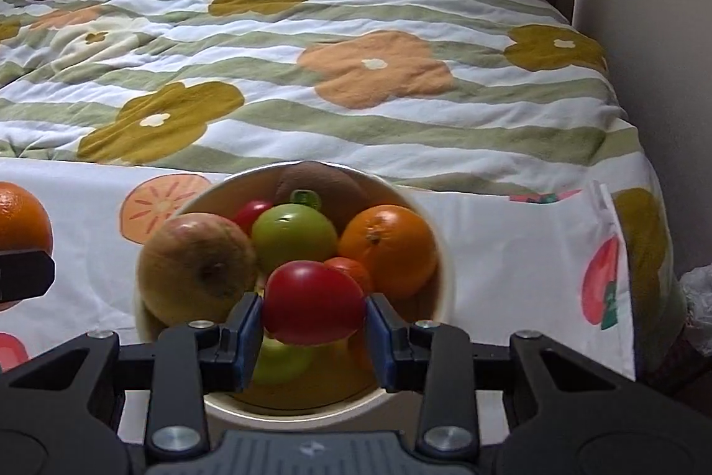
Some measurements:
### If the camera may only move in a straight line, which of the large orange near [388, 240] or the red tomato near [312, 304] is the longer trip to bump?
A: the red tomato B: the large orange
B

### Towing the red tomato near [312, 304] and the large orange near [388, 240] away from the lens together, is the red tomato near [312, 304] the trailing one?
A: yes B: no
A

